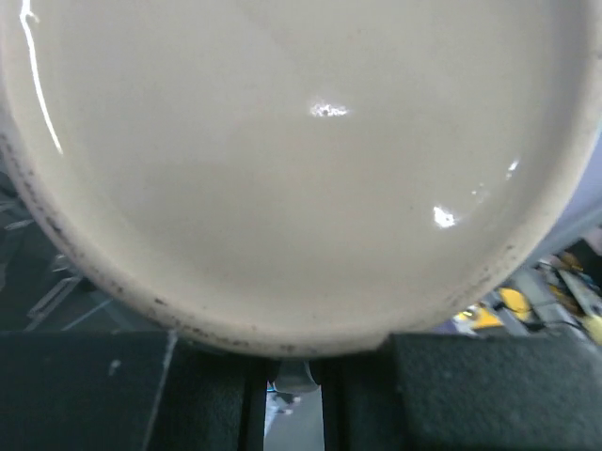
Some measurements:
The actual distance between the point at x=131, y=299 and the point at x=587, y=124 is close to 10.9 cm.
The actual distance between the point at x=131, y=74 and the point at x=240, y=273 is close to 4.8 cm.
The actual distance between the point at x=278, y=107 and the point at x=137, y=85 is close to 3.0 cm.
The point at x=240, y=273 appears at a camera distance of 7.9 cm.
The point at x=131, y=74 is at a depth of 7.8 cm.
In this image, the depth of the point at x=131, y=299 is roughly 6.9 cm.
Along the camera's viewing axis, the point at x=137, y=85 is 7.8 cm out.
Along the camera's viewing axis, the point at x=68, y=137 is 7.5 cm out.
